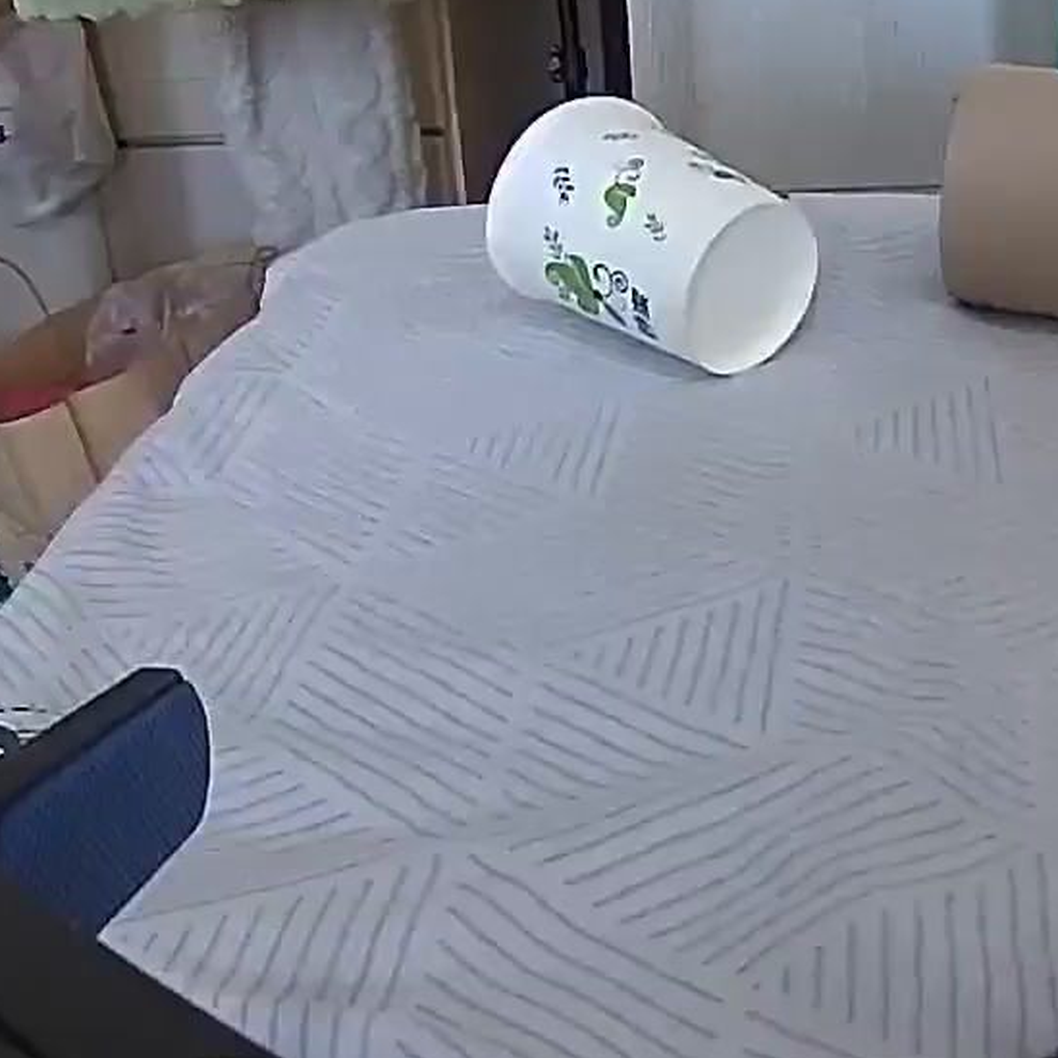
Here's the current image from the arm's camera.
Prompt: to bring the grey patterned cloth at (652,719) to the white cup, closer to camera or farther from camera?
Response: farther

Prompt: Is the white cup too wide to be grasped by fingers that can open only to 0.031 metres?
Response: yep

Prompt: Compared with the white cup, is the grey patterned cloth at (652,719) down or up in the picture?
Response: down

